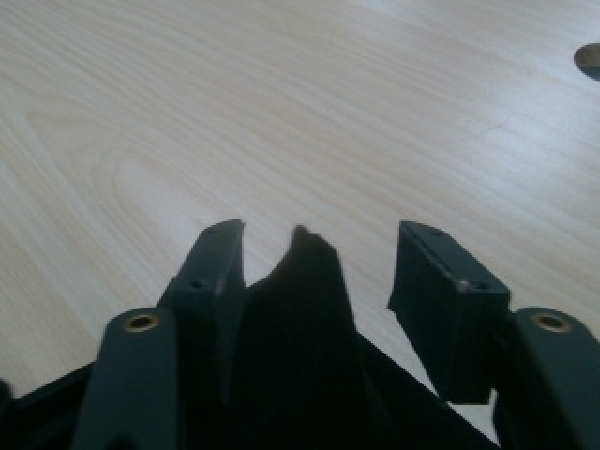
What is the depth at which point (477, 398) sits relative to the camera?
3.15 inches

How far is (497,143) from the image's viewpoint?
0.757 feet

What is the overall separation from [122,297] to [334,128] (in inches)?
5.81

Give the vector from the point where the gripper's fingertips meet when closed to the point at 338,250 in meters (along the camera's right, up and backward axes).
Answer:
(0.014, -0.005, -0.081)

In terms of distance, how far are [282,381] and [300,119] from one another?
0.515 ft

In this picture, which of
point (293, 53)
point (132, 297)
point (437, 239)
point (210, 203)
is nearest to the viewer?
point (437, 239)

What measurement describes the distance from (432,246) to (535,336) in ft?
0.10

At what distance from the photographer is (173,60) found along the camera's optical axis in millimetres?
285

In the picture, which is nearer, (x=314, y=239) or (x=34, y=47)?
(x=314, y=239)

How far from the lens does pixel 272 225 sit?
0.670ft

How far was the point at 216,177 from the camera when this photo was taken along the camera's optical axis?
0.22 metres

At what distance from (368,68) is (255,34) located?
9.0cm

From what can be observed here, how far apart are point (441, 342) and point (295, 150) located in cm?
16.6

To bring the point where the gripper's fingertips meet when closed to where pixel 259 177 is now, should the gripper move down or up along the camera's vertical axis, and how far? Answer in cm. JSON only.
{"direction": "up", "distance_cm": 3.3}

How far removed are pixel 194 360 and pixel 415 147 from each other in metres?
0.19

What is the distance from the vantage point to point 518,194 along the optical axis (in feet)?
0.69

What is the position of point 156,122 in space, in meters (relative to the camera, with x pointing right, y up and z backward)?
(-0.090, 0.064, -0.250)

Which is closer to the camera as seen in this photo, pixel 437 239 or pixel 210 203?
pixel 437 239

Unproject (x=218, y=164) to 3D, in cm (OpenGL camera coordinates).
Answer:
(-4.6, 3.4, -22.9)

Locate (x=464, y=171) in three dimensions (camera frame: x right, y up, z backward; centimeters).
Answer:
(8.7, 2.8, -22.0)

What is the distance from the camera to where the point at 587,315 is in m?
0.17

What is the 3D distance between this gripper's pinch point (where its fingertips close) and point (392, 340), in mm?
78

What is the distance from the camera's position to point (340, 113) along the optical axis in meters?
0.25

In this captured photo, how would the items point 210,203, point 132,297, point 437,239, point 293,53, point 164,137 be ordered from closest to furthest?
point 437,239 → point 132,297 → point 210,203 → point 164,137 → point 293,53

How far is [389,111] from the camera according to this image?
9.77 inches

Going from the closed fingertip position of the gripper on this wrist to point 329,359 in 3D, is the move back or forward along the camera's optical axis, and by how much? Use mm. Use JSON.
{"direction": "forward", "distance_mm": 40}

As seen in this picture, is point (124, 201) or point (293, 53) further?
point (293, 53)
